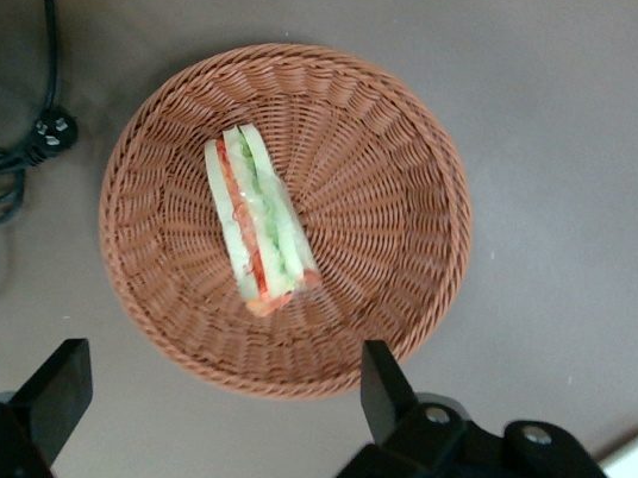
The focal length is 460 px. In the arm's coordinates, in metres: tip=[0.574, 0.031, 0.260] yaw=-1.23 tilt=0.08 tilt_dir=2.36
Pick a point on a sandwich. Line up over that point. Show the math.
Sandwich: pixel (258, 224)
Going straight down, the gripper lands at: (261, 229)
Offset right in the picture ≈ -0.002 m
Offset up in the picture ≈ 0.003 m
Picture right, in the arm's axes = (cos(yaw), sin(yaw)) = (cos(-1.23), sin(-1.23)) = (0.334, -0.942)
Picture up, in the arm's axes = (-sin(yaw), cos(yaw)) = (0.942, 0.334)
Move = offset right · picture right + offset up · picture up = -0.002 · (0.334, -0.942) + 0.003 · (0.942, 0.334) = (0.002, 0.003) m
Goal = tip + move = (0.574, 0.031) + (0.002, 0.003) = (0.576, 0.034) m
Distance to move = √(0.002² + 0.003²) = 0.004 m
Lined up before moving (within 0.02 m)? 0.004 < 0.02, so yes
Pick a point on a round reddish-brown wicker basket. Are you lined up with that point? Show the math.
Round reddish-brown wicker basket: pixel (380, 144)
Going straight down, the gripper lands at: (261, 229)
Offset right in the picture ≈ 0.094 m
Offset up in the picture ≈ 0.050 m
Picture right, in the arm's axes = (cos(yaw), sin(yaw)) = (cos(-1.23), sin(-1.23)) = (0.334, -0.942)
Picture up, in the arm's axes = (-sin(yaw), cos(yaw)) = (0.942, 0.334)
Move = offset right · picture right + offset up · picture up = 0.094 · (0.334, -0.942) + 0.050 · (0.942, 0.334) = (0.078, -0.072) m
Goal = tip + move = (0.574, 0.031) + (0.078, -0.072) = (0.652, -0.041) m
Distance to move = √(0.078² + (-0.072)²) = 0.106 m
Lined up (within 0.02 m)? 0.106 ≥ 0.02, so no
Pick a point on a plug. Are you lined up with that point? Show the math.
Plug: pixel (55, 131)
Going straight down, the gripper lands at: (261, 229)
Offset right in the picture ≈ -0.180 m
Offset up in the picture ≈ 0.064 m
Picture right, in the arm's axes = (cos(yaw), sin(yaw)) = (cos(-1.23), sin(-1.23)) = (0.334, -0.942)
Picture up, in the arm's axes = (-sin(yaw), cos(yaw)) = (0.942, 0.334)
Move = offset right · picture right + offset up · picture up = -0.180 · (0.334, -0.942) + 0.064 · (0.942, 0.334) = (0.000, 0.191) m
Goal = tip + move = (0.574, 0.031) + (0.000, 0.191) = (0.574, 0.222) m
Distance to move = √(0.000² + 0.191²) = 0.191 m
Lined up (within 0.02 m)? 0.191 ≥ 0.02, so no
